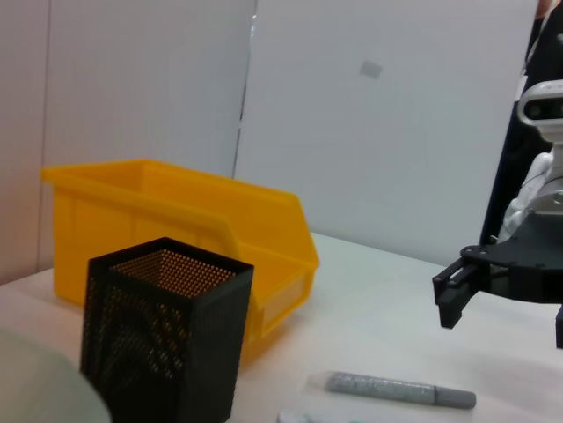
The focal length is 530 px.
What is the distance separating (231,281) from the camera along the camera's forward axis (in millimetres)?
311

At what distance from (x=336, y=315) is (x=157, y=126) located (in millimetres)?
336

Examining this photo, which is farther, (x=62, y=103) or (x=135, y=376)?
(x=62, y=103)

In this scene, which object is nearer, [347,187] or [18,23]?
[18,23]

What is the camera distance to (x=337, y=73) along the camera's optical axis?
0.826 meters

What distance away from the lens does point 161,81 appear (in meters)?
0.681

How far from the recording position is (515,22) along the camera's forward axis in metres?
0.736

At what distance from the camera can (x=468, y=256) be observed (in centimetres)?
39.6

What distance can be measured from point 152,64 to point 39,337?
36.3 centimetres

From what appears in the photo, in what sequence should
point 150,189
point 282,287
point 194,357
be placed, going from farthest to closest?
point 150,189 > point 282,287 > point 194,357

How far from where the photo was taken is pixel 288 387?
1.360 ft

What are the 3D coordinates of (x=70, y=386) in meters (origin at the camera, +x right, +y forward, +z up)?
(-0.109, 0.287, -0.092)

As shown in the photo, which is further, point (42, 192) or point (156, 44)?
point (156, 44)

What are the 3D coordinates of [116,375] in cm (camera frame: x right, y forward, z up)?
(-9.0, 30.5, -9.1)

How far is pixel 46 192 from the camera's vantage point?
55.1cm

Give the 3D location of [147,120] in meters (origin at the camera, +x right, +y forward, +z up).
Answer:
(-0.161, 0.672, 0.117)

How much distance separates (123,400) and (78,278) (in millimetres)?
203

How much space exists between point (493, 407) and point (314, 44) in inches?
23.08

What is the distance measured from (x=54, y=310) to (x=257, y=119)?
50.0cm

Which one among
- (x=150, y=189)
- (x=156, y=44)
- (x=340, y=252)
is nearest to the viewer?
(x=150, y=189)

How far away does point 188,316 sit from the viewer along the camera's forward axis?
27.9 cm

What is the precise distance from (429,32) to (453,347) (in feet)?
1.516

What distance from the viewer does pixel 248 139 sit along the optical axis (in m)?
0.895
